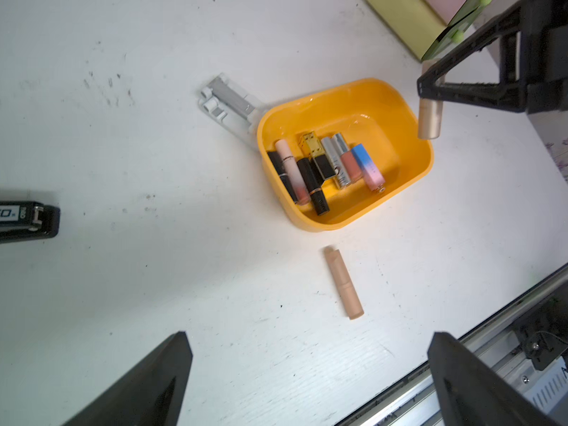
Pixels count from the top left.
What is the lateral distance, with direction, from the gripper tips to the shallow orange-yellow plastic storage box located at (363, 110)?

77 mm to the right

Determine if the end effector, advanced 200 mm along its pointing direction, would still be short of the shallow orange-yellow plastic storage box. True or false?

true

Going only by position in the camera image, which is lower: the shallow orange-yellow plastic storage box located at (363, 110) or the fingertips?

the fingertips

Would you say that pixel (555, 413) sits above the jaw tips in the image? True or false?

false

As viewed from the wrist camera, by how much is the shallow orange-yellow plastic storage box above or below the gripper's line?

47 mm up

